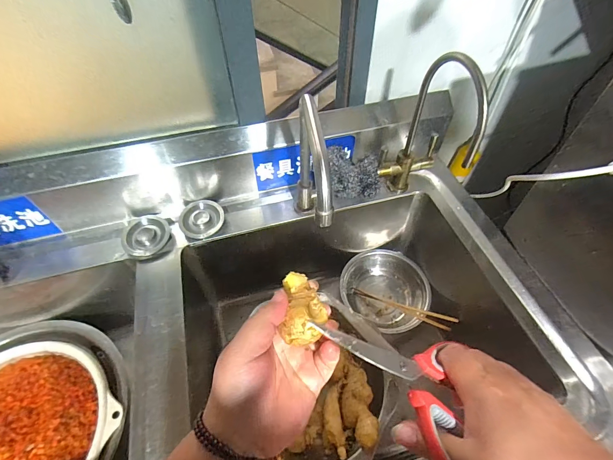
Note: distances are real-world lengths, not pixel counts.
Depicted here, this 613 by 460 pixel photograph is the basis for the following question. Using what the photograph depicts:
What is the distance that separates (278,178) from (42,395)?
0.577m

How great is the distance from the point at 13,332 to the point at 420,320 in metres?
0.836

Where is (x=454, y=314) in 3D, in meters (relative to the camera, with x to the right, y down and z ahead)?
(0.309, 0.177, 0.675)

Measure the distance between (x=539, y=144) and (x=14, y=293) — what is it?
123.5cm

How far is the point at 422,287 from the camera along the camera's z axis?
0.751 metres

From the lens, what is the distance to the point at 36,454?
517 millimetres

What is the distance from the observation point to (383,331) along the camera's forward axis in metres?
0.697

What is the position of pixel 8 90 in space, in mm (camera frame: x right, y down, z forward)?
(-461, -216, 499)

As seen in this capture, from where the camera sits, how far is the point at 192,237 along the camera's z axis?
602 millimetres

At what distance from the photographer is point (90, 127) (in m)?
0.600

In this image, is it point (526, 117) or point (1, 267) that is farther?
point (526, 117)

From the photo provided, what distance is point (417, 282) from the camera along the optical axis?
759mm

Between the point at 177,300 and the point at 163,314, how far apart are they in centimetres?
3.1

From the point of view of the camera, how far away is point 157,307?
0.517 meters

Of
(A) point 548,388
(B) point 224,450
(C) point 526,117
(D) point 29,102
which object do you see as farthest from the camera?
(C) point 526,117

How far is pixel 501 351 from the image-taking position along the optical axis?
1.796 feet

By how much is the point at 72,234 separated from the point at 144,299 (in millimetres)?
208

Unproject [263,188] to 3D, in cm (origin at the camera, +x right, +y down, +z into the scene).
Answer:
(-8.7, -8.4, 65.1)

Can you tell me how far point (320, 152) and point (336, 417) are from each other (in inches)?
18.61

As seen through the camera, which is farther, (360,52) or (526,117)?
(526,117)

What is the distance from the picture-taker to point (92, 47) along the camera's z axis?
0.496m

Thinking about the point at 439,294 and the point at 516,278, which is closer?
the point at 516,278

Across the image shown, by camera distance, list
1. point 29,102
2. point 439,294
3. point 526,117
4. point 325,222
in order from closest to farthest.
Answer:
point 325,222 < point 29,102 < point 439,294 < point 526,117
